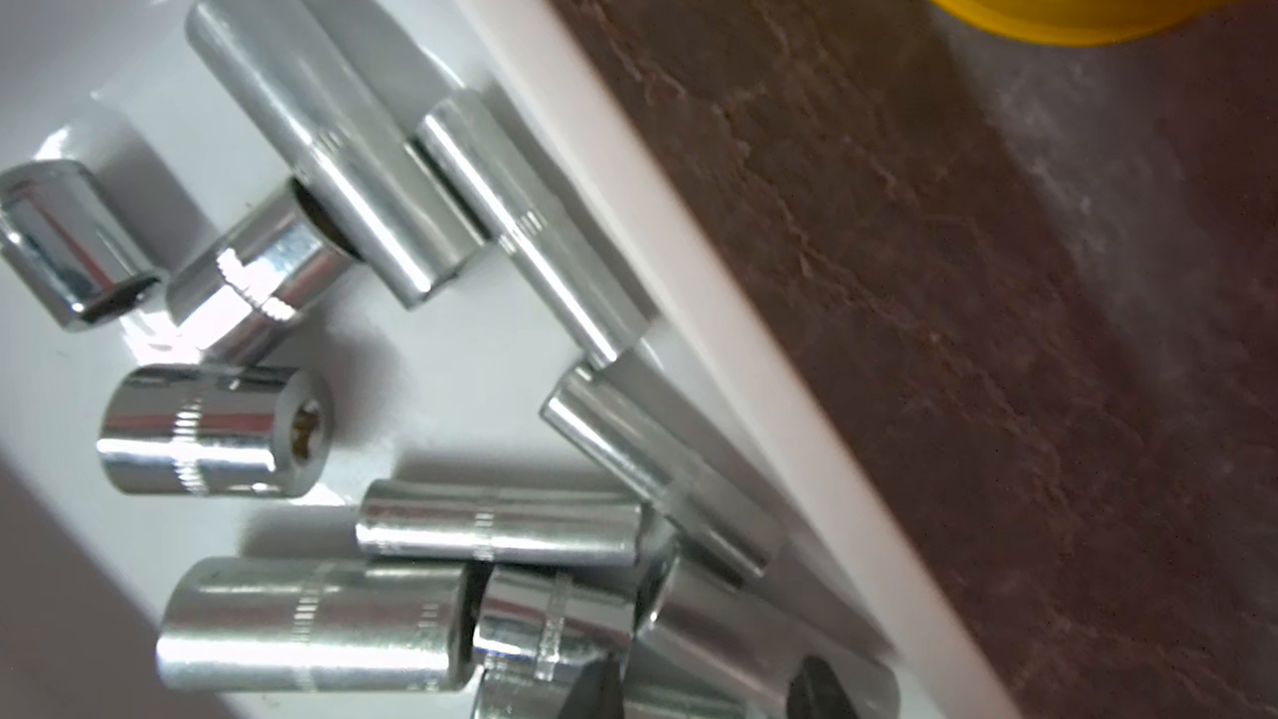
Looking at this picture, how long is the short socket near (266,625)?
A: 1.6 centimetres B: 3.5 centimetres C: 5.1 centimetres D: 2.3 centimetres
C
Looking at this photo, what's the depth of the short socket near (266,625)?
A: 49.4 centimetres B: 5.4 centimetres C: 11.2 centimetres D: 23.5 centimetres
C
